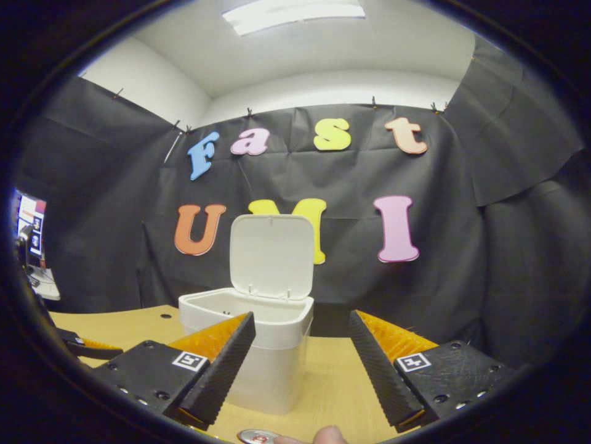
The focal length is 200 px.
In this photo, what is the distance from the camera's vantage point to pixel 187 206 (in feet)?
3.203

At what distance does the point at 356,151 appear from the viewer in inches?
34.10

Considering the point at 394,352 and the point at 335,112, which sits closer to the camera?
the point at 394,352

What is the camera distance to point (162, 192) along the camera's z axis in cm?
103.0

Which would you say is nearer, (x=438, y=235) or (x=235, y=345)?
(x=235, y=345)

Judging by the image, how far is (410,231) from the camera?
666 millimetres

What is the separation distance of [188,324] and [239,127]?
4.064 feet

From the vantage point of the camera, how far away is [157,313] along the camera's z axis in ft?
2.270

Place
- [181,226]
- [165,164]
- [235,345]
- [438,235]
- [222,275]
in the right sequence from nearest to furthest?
[235,345] → [438,235] → [222,275] → [181,226] → [165,164]

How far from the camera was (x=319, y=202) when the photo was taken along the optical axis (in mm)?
818

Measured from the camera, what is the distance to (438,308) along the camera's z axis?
22.34 inches

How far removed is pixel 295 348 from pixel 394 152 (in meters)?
0.931

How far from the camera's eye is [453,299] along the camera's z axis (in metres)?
0.550

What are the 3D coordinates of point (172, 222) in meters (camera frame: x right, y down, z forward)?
(-0.710, -0.005, 0.964)

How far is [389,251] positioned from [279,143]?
0.814 meters

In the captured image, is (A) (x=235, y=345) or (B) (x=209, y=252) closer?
(A) (x=235, y=345)

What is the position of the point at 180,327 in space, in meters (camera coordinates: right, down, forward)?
(-0.499, 0.497, 0.609)

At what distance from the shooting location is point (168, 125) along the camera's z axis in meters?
1.035

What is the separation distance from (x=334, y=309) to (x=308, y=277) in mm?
414

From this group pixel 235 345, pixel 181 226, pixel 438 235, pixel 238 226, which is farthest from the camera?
pixel 181 226

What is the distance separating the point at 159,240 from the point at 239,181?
609mm

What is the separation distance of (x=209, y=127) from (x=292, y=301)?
1379 millimetres

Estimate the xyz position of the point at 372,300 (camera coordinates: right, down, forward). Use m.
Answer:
(0.293, 0.343, 0.656)
